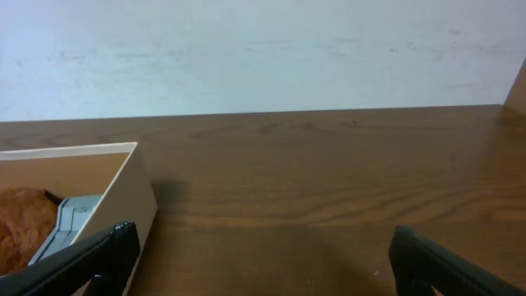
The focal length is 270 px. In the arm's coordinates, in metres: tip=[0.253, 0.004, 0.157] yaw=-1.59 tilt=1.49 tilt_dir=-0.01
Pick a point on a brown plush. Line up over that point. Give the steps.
Brown plush: at (28, 210)
Going straight down, the gripper lands: below the image
Error right in the image ≈ -0.229 m
Error up in the image ≈ 0.124 m
Image right, in the arm's axes = (cos(yaw), sin(yaw)) = (cos(-1.59), sin(-1.59)) = (-0.019, -1.000)
Image up, in the arm's axes = (-sin(yaw), cos(yaw)) = (1.000, -0.019)
Move = error right * image right + error up * image up = -0.229 * (-0.019, -1.000) + 0.124 * (1.000, -0.019) = (0.128, 0.227) m
New position = tip + move = (0.253, 0.004) + (0.128, 0.227) = (0.381, 0.231) m
Length of the move = sqrt(0.128^2 + 0.227^2) = 0.261 m
Lined up before the move (within 0.02 m)? 0.261 >= 0.02, so no
